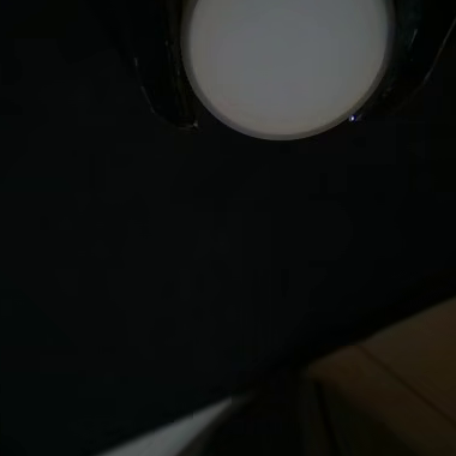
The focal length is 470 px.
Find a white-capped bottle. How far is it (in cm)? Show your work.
Location: (285, 36)
Edge pixels: (183, 12), (394, 12)
Size in the image = 394 − 183 = 211 px
Real size ≈ 3.3 cm
Distance = focal length × real size / size in the image = 470 × 3.3 / 211 = 7.4 cm
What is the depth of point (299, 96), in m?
0.078
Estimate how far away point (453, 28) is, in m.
0.074
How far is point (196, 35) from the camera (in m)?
0.073
